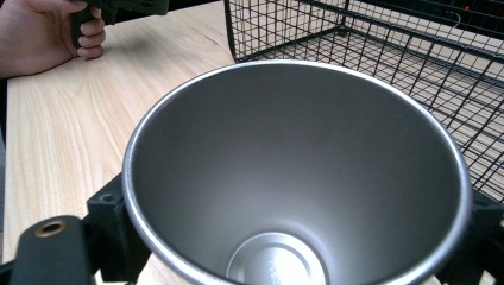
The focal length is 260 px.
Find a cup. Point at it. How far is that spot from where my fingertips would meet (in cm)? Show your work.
Where the fingertips would meet: at (272, 157), depth ≈ 11.2 cm
Cup: at (297, 178), depth ≈ 11.8 cm
Forward = object depth - fingertip depth = 11.8 - 11.2 = 0.6 cm
Right of the fingertips ≈ 1.2 cm
Down from the fingertips ≈ 1.0 cm
Straight-line distance = sqrt(forward^2 + right^2 + down^2) = sqrt(0.6^2 + 1.2^2 + 1.0^2) = 1.7 cm
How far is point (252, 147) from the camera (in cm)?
10.6
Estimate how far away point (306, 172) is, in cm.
11.4
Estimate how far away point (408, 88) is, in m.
0.282
